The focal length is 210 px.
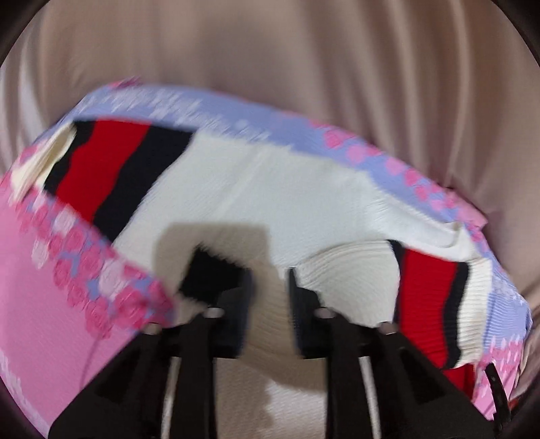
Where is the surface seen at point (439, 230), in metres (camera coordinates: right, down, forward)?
(0.234, 0.011, 0.219)

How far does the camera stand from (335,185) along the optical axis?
21.8 cm

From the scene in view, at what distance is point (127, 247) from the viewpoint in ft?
0.469

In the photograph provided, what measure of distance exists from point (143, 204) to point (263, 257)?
0.118 metres

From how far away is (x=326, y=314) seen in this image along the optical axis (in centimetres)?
8.0

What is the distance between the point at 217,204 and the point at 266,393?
0.161m

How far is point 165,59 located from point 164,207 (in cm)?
32.8

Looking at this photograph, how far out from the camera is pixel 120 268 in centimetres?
13.4

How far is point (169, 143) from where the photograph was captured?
20.1cm

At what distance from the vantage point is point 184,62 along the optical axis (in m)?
0.273

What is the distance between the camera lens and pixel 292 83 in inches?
11.40

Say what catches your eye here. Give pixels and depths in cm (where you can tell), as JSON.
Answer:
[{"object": "white knit sweater", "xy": [287, 192], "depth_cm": 20.1}, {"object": "striped sleeve", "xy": [429, 297]}]

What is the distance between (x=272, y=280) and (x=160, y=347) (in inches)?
4.16

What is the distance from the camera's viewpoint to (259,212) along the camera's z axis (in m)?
0.185

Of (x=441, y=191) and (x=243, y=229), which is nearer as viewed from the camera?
(x=243, y=229)

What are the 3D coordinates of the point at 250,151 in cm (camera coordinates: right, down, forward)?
(-2.2, -7.8, 22.2)

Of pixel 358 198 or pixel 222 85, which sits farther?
pixel 222 85

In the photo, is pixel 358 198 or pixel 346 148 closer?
pixel 358 198
